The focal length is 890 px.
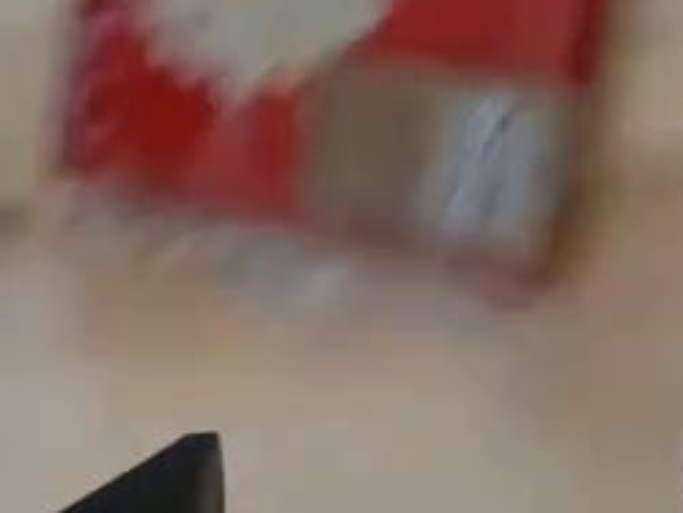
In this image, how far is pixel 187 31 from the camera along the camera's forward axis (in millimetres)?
163

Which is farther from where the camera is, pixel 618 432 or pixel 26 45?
pixel 26 45

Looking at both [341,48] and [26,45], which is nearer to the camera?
[341,48]

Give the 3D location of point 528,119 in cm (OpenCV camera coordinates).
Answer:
(2.8, -2.0, 13.2)

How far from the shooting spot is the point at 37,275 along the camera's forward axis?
0.675ft

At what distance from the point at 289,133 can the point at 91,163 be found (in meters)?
0.05

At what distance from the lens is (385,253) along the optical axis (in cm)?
15.6

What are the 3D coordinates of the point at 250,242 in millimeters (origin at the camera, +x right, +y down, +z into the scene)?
(-17, -2, 172)

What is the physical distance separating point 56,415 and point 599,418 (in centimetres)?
12.4

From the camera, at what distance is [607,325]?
0.13 m

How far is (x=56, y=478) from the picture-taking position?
20.1 cm

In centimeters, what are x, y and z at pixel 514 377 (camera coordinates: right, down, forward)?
(2.8, 2.0, 14.2)

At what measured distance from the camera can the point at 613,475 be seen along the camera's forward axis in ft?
0.43

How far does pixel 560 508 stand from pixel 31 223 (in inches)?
5.29

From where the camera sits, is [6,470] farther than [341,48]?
Yes

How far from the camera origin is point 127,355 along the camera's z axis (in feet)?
0.62

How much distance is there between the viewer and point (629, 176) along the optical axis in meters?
0.13

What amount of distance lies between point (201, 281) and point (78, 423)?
0.05 metres

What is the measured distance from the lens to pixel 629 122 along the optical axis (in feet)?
0.44

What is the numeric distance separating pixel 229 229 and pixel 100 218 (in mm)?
37

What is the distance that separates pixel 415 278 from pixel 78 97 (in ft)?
0.25
